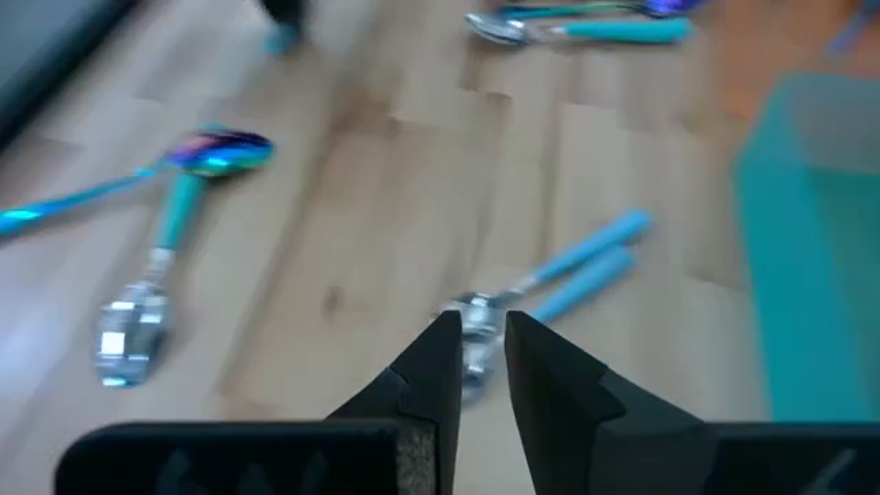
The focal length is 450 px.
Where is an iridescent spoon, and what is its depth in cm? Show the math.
Pixel: (222, 153)
Edges: (98, 374), (233, 131)
Apparent size = √((233 - 98)² + (374 - 131)²) = 278 px
True size ≈ 17.7 cm
Depth = focal length × true size / apparent size = 450 × 17.7 / 278 = 28.7 cm
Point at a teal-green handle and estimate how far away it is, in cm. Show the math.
Pixel: (187, 190)
Edges: (162, 246), (194, 175)
Apparent size = √((194 - 162)² + (246 - 175)²) = 78 px
True size ≈ 5.4 cm
Depth = focal length × true size / apparent size = 450 × 5.4 / 78 = 31.2 cm
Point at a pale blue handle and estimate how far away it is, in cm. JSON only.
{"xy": [622, 231], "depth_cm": 28.4}
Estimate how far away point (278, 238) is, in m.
0.294
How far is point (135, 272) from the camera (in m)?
0.282
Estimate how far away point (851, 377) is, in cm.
18.1
